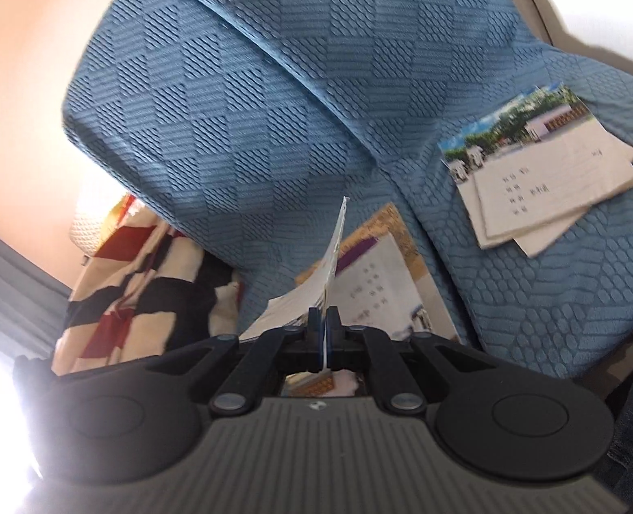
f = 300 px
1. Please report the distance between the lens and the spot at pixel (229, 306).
54.3 cm
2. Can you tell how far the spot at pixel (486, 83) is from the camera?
34.5 cm
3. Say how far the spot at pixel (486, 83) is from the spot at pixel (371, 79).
18.7 cm
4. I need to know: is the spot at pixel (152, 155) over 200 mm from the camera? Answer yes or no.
Yes
